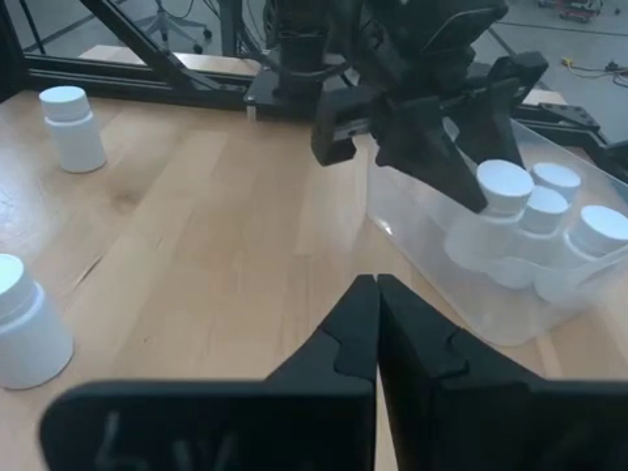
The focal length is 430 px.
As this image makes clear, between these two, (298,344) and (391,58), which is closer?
(298,344)

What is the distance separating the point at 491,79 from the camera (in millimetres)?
304

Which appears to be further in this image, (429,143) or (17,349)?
(429,143)

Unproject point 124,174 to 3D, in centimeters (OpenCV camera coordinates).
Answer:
(-18.0, -5.8, 41.4)

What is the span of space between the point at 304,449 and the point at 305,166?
16.47 inches

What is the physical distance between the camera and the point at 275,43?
50.1cm

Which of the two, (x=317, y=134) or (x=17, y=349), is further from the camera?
(x=317, y=134)

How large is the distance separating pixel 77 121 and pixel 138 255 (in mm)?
150

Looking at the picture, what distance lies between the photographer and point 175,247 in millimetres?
341

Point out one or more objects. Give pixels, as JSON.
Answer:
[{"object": "clear basket", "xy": [595, 283]}]

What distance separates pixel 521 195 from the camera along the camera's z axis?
259 millimetres

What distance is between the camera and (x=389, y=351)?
0.282 feet

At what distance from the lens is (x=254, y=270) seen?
326 mm

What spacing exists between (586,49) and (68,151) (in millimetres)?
4510

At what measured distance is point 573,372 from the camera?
0.887 ft

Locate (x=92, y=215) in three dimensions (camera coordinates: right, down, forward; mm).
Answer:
(-186, -17, 365)

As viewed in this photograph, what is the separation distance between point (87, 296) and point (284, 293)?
0.135 meters

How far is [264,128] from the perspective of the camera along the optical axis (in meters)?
0.503
